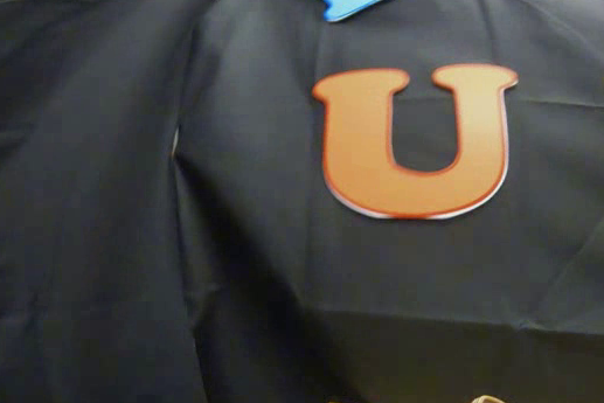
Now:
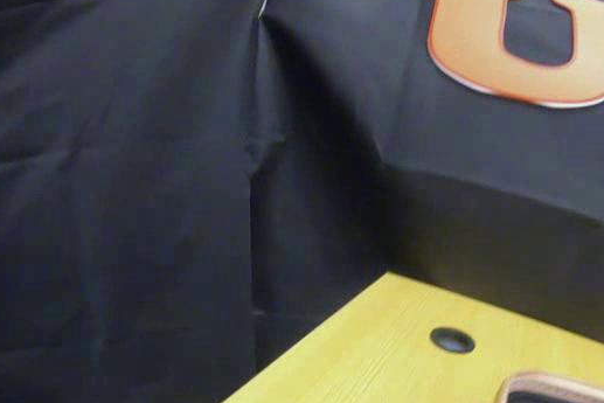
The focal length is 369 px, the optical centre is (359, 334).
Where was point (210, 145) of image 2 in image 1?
[152, 301]
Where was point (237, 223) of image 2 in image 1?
[189, 370]
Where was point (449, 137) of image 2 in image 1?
[355, 272]
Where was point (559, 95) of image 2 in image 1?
[450, 202]
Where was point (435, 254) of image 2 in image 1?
[366, 381]
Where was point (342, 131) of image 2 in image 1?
[264, 277]
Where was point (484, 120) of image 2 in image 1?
[383, 251]
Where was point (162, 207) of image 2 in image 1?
[121, 362]
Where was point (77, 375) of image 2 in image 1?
out of view
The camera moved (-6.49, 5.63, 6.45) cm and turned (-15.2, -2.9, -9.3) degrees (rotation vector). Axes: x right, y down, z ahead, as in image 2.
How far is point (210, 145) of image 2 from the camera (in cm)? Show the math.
In image 1: (152, 301)
Lens distortion: too large to triangulate
Depth by eye ≈ 41.4 cm
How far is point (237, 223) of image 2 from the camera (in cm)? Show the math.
In image 1: (189, 370)
Lens distortion: too large to triangulate
Depth by eye ≈ 49.2 cm
